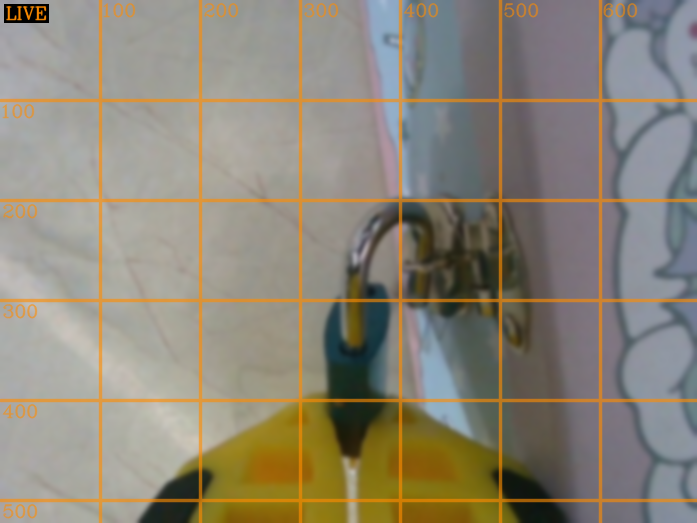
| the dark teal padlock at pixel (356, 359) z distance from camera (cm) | 7.4 |
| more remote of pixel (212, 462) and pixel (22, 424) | pixel (22, 424) |
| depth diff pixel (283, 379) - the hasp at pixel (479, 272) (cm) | 5.5 |
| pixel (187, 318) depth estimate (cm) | 11.7 |
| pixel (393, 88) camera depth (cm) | 10.2 |
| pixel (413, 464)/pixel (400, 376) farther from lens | pixel (400, 376) |
